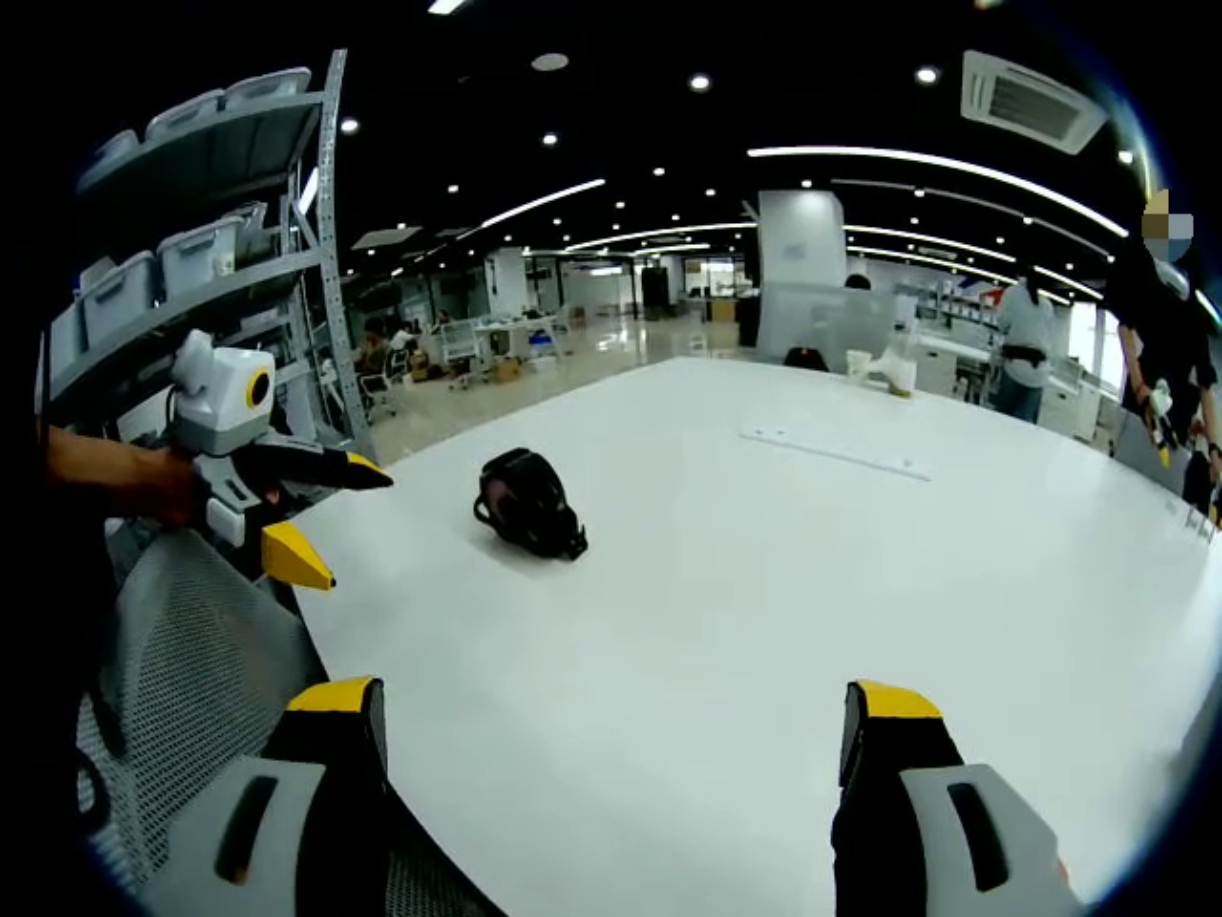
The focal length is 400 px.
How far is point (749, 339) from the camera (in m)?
5.523
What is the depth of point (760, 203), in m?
4.459
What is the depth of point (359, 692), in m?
0.083
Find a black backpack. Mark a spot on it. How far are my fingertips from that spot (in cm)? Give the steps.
Where the fingertips would meet: at (629, 672), depth ≈ 12.5 cm
Black backpack: at (524, 505), depth ≈ 33.9 cm
Ahead = object depth - fingertip depth = 33.9 - 12.5 = 21.4 cm
Right of the fingertips ≈ -8.4 cm
Down from the fingertips ≈ -4.7 cm
Total distance = √(ahead² + right² + down²) = √(21.4² + (-8.4)² + (-4.7)²) = 23.5 cm
